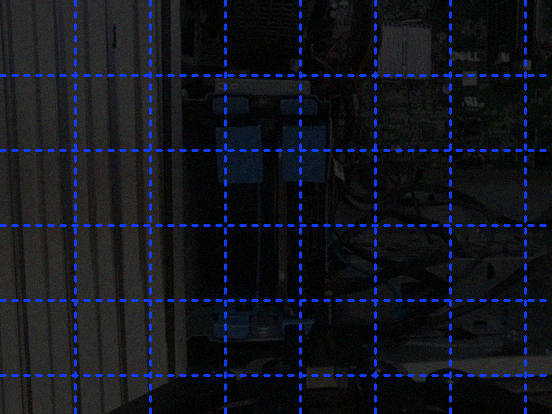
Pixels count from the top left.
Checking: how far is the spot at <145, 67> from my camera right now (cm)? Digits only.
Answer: 34.6
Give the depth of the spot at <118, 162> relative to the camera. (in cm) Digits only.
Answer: 34.6
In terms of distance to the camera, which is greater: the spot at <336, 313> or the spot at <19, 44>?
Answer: spot at <19, 44>
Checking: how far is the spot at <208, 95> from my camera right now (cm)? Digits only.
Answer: 19.0
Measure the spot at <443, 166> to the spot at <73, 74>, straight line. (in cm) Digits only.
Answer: 31.1
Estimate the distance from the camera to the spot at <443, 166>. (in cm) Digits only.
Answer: 33.6
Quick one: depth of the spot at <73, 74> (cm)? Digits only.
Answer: 33.9
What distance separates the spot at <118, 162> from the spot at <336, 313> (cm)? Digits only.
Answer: 21.8
